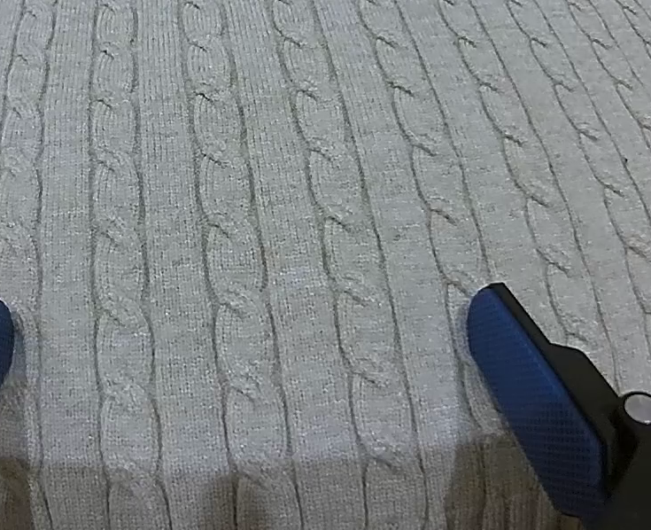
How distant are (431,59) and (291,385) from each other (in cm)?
9.7

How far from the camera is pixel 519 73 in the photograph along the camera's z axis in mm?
149

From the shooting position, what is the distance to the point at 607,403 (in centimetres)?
7.9

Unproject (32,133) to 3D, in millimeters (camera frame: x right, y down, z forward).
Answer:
(-76, -32, 125)

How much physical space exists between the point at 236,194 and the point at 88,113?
0.046 metres

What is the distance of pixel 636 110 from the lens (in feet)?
0.489

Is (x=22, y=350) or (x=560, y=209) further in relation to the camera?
(x=560, y=209)

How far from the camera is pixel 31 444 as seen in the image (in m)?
0.100

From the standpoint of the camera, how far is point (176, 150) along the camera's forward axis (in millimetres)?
128

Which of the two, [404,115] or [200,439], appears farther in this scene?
[404,115]

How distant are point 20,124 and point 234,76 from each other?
0.198 feet

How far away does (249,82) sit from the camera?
13.7 cm

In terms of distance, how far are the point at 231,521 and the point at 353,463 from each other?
0.027 m

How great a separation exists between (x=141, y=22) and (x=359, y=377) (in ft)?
0.380

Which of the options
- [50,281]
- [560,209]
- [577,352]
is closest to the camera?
[577,352]

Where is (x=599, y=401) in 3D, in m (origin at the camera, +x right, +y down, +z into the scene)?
(0.045, 0.024, 0.079)

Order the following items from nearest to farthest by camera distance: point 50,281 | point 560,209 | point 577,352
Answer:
1. point 577,352
2. point 50,281
3. point 560,209

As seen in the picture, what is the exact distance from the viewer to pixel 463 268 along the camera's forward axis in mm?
125

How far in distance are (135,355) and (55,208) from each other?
4.2 centimetres

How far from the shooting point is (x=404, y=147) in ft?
0.444

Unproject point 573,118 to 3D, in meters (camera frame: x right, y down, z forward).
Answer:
(0.074, -0.039, 0.145)

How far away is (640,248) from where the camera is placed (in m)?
0.131
